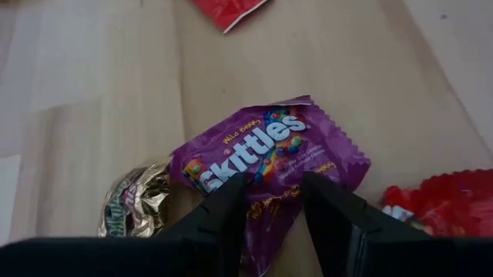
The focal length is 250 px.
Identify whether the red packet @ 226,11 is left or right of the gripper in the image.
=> Left.
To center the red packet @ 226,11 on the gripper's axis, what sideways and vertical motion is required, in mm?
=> Left: 23 millimetres, then up: 77 millimetres.
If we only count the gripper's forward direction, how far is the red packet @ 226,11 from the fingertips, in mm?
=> 69 millimetres.
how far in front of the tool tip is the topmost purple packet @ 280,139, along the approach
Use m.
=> 0.009 metres.
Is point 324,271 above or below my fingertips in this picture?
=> Below.
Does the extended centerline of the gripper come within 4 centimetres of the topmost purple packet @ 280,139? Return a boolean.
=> True
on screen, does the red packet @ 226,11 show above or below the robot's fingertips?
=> Above.
